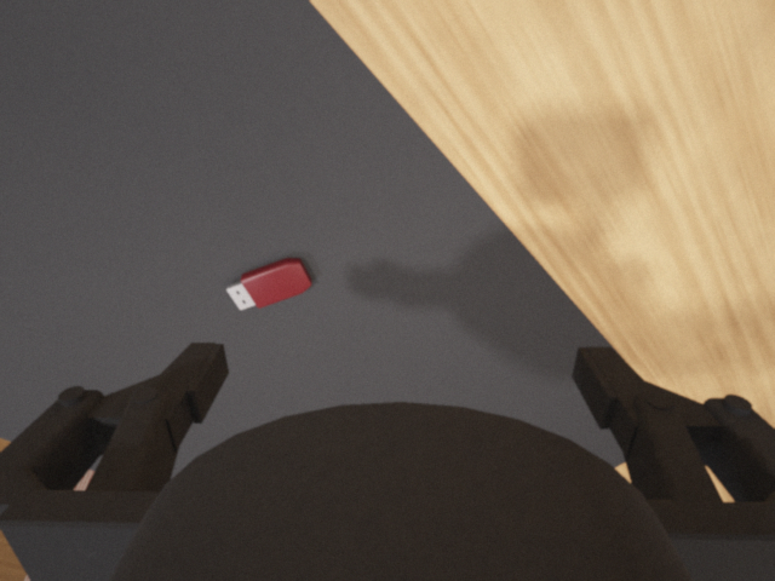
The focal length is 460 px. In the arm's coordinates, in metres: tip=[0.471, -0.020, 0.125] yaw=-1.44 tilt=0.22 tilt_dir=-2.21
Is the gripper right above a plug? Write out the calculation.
Plug: at (270, 283)
Where the gripper would land: (359, 181)
Gap right in the picture ≈ -0.045 m
Gap up in the picture ≈ -0.046 m
Picture right, in the arm's axes = (cos(yaw), sin(yaw)) = (cos(-1.44), sin(-1.44)) = (0.130, -0.991)
Picture up, in the arm's axes = (-sin(yaw), cos(yaw)) = (0.991, 0.130)
Move = gap right × picture right + gap up × picture up = -0.045 × (0.130, -0.991) + (-0.046) × (0.991, 0.130) = (-0.051, 0.039) m
Goal = tip + move = (0.471, -0.020) + (-0.051, 0.039) = (0.420, 0.019) m
Length of the move = √((-0.051)² + 0.039²) = 0.064 m
Lined up (within 0.02 m)? 0.064 ≥ 0.02, so no
